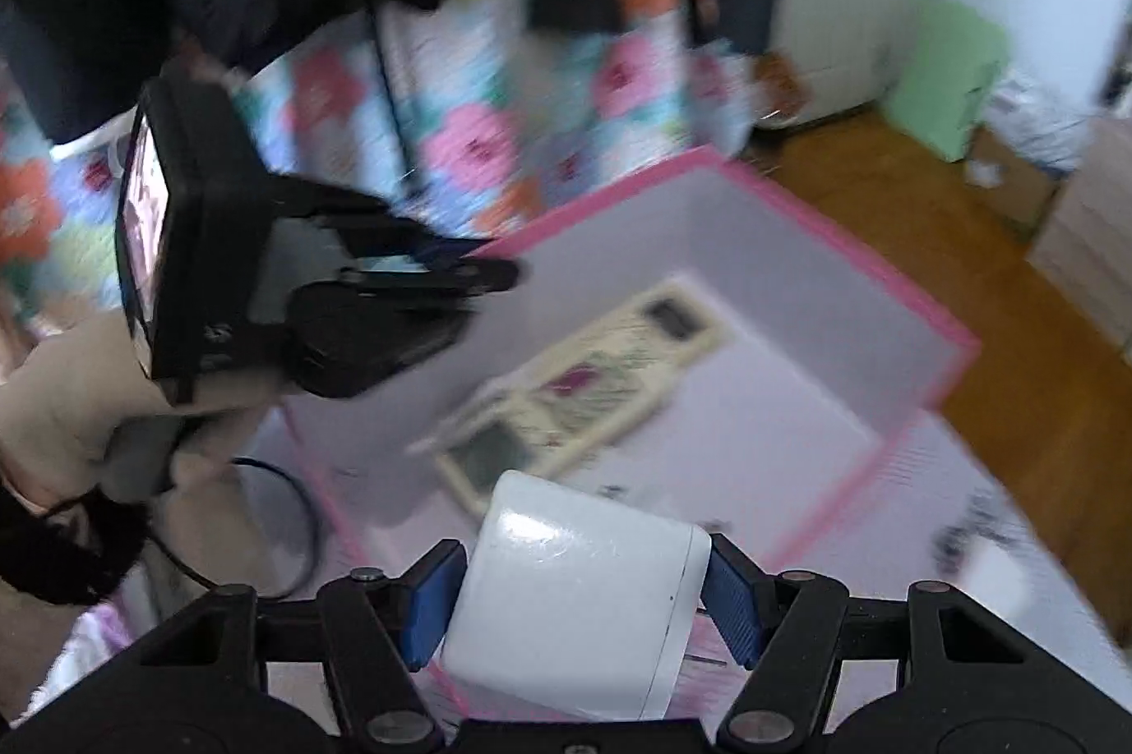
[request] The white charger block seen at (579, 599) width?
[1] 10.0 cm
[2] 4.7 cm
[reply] 2
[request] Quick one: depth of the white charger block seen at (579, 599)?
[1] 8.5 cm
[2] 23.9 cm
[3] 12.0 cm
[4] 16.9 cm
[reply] 3
